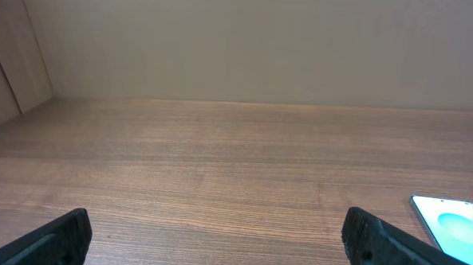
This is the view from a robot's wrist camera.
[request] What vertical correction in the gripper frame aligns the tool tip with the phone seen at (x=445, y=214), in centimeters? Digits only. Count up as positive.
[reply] -15
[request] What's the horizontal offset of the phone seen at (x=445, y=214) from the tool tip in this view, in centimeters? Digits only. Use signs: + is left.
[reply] -27
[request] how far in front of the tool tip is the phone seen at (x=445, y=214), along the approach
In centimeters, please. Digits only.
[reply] 16
